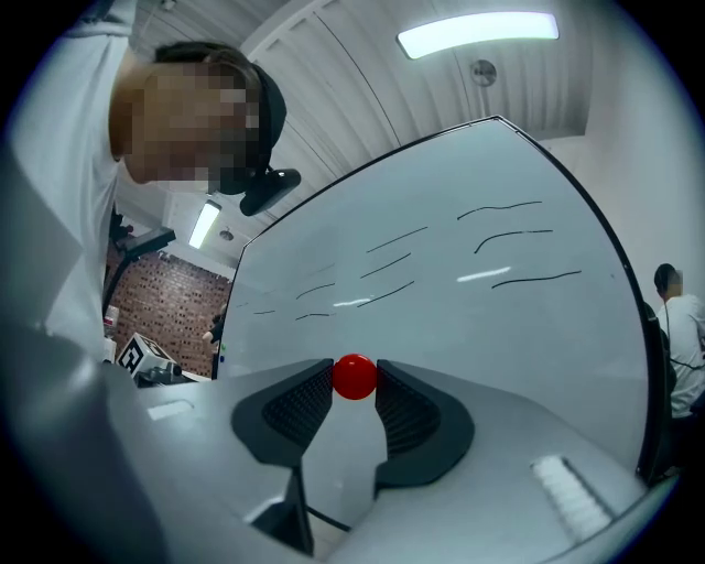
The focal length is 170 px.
Tell me if the surface at [454, 230] is nearer to the camera than 500mm. Yep
Where in the image do you see a whiteboard, and how far from the camera (in mm)? Write missing for anything that's not in the picture. [473, 308], 208mm
From where the camera stands, is the surface at [418, 257] or the surface at [299, 321] closer? The surface at [418, 257]
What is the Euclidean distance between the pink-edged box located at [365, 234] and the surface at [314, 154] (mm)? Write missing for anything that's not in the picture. missing
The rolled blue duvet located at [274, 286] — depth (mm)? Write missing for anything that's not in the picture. missing
